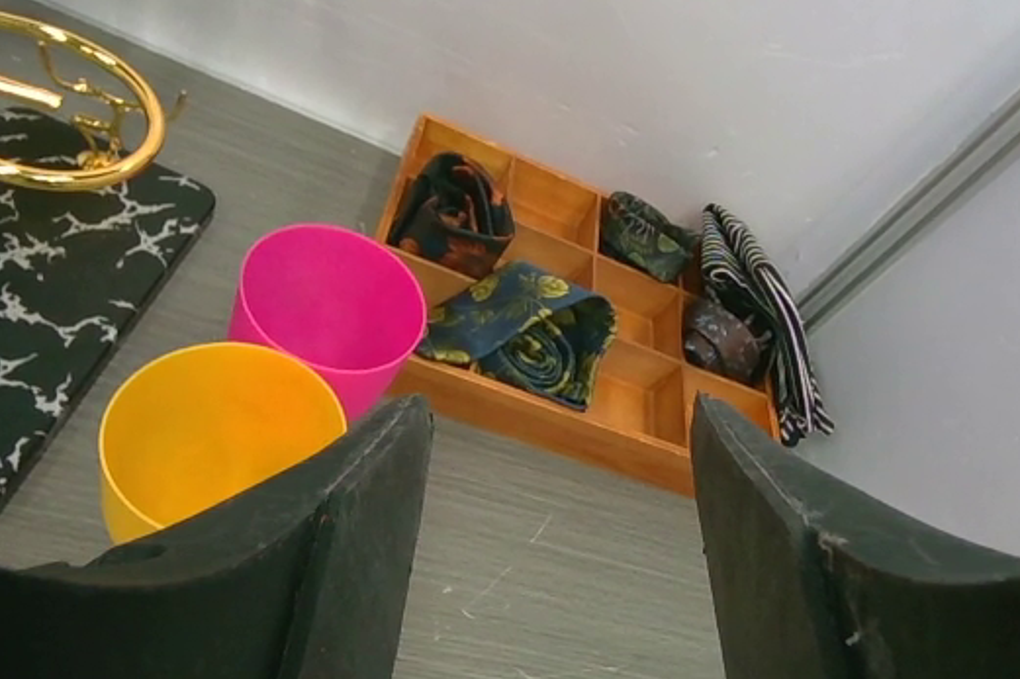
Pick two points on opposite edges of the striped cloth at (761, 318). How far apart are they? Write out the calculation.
Actual size: about 23.0 cm
Opposite edges: (706, 206), (816, 429)
Size in the image = sqrt((816 - 706)^2 + (429 - 206)^2) = 249 px
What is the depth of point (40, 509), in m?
0.38
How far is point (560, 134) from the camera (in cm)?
69.3
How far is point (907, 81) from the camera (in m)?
0.64
